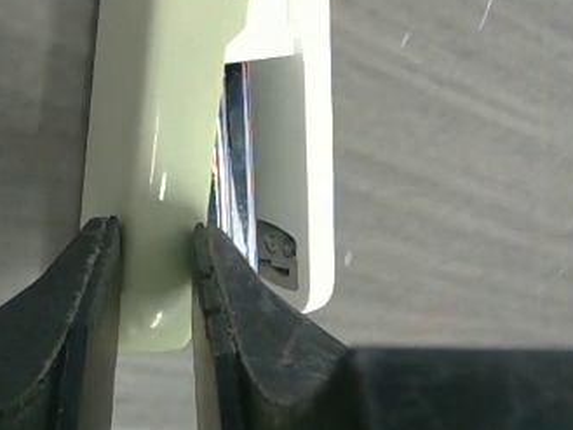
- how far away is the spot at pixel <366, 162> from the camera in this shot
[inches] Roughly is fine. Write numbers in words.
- Eight inches
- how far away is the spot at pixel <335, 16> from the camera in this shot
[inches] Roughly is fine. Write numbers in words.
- Eight inches
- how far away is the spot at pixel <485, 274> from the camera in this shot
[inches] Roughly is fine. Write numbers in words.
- Ten inches
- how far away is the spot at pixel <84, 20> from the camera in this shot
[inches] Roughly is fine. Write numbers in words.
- Six inches
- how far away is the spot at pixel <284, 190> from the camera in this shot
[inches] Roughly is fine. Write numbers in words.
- Seven inches
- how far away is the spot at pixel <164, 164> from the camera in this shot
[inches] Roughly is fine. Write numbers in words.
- Six inches
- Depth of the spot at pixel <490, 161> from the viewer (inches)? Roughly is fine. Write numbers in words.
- Ten inches
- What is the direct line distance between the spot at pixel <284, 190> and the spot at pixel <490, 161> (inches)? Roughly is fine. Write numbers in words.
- Four inches
